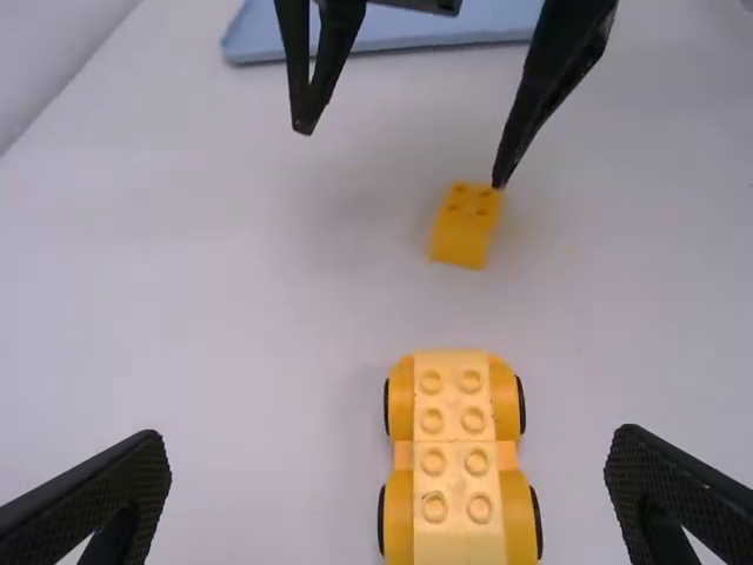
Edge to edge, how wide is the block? approx. 3.3 cm
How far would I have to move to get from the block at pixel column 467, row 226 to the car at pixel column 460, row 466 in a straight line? approx. 13.6 cm
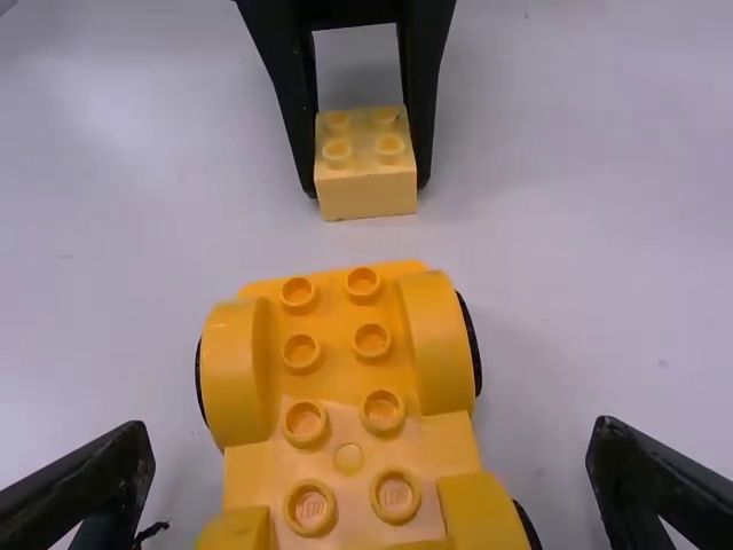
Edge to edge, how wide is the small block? approx. 3.2 cm
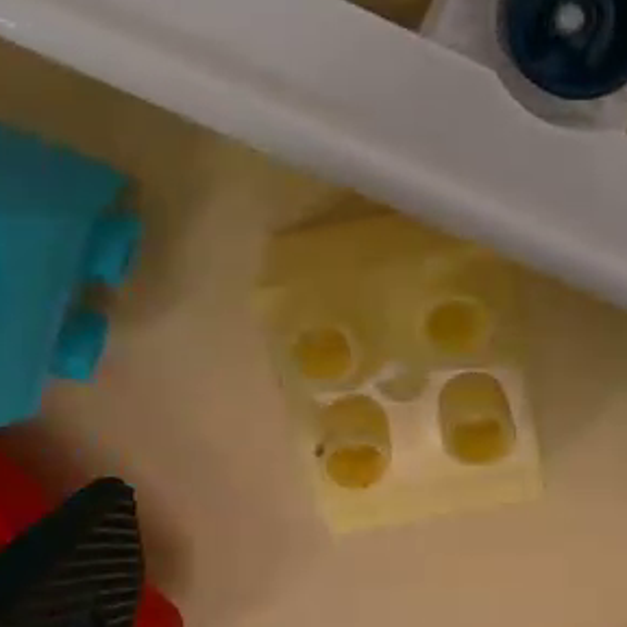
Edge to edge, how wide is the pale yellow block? approx. 3.4 cm
